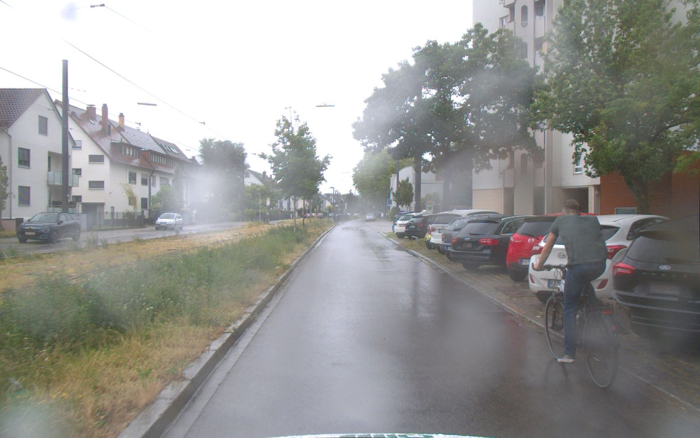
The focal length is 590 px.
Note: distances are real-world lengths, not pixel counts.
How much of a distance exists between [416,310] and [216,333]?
13.0ft

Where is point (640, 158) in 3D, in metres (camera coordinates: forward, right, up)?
(20.89, 10.09, 1.91)

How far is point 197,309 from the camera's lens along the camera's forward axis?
7.26 metres

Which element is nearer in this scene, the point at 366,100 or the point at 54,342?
the point at 54,342

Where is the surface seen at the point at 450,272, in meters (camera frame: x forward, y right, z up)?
(16.00, 2.58, -1.47)

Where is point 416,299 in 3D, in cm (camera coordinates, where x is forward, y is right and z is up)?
(1101, 113, -150)

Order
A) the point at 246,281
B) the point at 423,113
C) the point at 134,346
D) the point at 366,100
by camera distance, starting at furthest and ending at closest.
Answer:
1. the point at 366,100
2. the point at 423,113
3. the point at 246,281
4. the point at 134,346

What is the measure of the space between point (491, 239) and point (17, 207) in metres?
41.4

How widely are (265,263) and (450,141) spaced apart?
58.5ft

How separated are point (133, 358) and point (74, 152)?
61.6 metres

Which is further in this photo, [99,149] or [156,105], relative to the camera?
[99,149]

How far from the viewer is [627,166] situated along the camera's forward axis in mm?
23515

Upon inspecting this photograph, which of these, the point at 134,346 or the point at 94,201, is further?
the point at 94,201

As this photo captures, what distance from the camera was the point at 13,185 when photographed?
43.7 metres

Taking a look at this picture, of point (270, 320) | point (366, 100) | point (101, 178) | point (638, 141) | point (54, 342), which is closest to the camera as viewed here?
point (54, 342)

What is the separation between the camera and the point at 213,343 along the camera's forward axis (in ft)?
20.9

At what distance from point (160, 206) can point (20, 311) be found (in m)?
59.6

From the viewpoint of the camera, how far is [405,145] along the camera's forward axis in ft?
97.1

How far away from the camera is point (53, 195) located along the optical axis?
171 feet

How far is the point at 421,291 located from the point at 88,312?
7.01 metres

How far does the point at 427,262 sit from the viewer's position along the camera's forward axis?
19052mm

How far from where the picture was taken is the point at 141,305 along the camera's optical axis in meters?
7.38

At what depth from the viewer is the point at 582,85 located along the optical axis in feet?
68.2
